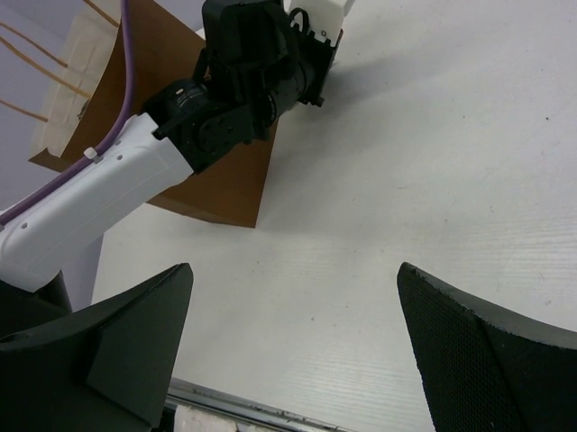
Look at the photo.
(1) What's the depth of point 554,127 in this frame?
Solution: From the lens, point 554,127 is about 338 millimetres away.
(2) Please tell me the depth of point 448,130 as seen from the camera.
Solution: Along the camera's viewing axis, point 448,130 is 397 millimetres out.
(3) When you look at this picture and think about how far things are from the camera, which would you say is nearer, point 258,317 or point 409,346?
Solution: The nearer to the camera, of point 258,317 and point 409,346, is point 409,346.
